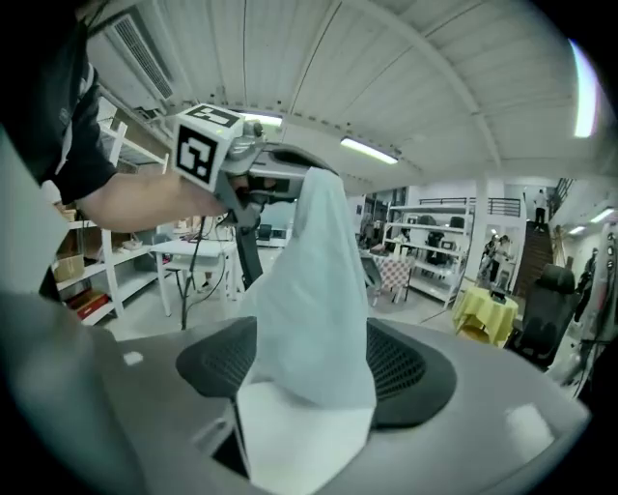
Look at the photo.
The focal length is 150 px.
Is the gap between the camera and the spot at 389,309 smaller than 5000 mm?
yep
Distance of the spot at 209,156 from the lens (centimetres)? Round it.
approx. 11 cm
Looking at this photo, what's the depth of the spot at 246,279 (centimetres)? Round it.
approx. 72 cm
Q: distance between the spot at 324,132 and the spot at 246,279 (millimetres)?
approx. 2585 mm
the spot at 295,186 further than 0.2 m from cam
nope
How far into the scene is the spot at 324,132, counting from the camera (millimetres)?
approx. 2082 mm
